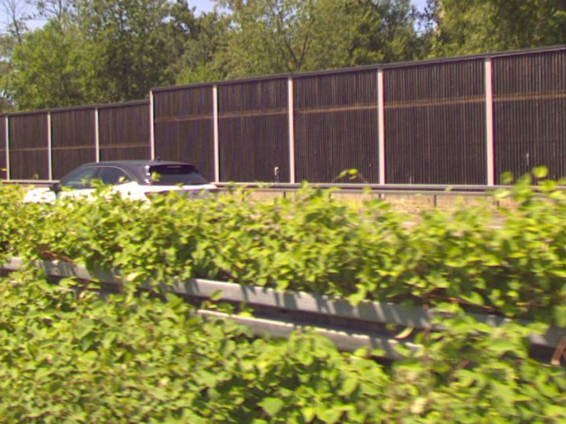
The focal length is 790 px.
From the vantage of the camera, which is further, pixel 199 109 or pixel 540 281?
pixel 199 109

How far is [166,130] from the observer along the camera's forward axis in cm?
3469

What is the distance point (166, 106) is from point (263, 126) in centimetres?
566

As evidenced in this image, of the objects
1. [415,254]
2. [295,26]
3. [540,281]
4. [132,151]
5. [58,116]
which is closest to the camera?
[540,281]

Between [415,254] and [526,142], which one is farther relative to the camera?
[526,142]

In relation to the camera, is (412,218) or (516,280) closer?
(516,280)

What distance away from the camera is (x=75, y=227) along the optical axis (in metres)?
6.20

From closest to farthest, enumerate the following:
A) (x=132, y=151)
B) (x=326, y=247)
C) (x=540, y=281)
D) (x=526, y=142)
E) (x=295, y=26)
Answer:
(x=540, y=281)
(x=326, y=247)
(x=526, y=142)
(x=295, y=26)
(x=132, y=151)

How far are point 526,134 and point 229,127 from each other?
1237 centimetres

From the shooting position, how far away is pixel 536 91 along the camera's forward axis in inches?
956

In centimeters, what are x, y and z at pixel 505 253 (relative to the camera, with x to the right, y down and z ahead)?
(102, 18, 374)

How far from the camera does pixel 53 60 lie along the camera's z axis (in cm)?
4325

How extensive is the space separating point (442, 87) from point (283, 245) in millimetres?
22350

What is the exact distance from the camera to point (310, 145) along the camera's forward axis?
2973 centimetres

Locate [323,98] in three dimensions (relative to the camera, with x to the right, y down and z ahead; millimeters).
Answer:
(1495, -4105, 29208)

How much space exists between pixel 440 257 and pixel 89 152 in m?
35.9

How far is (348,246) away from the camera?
4512 millimetres

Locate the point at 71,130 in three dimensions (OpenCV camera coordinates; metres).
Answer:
(-10.58, -3.95, 39.06)

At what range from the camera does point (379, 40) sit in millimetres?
44324

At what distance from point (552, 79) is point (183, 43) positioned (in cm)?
3842

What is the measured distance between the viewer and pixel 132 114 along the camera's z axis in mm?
36077

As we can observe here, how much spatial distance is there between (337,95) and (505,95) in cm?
632

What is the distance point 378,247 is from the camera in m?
4.20
